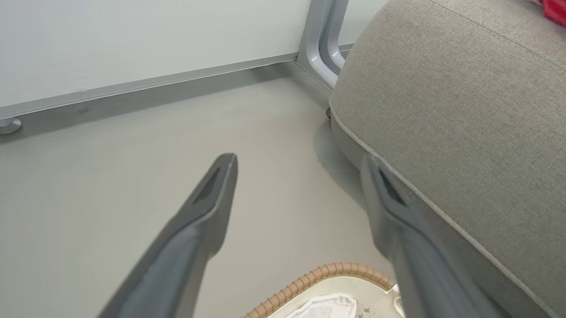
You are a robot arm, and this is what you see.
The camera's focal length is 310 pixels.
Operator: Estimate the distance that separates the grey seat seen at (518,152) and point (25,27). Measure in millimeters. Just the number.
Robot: 579
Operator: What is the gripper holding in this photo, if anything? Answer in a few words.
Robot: Nothing, it's empty
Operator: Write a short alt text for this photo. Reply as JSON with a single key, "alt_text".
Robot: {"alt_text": "An open gripper above a pale floor, with a padded piece of furniture on the right and a container with a ribbed rim at the bottom."}
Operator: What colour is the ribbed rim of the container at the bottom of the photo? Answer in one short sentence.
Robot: The ribbed rim is tan.
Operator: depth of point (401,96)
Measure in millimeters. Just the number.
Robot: 389
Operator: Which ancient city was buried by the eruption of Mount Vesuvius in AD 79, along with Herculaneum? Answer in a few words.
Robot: Pompeii
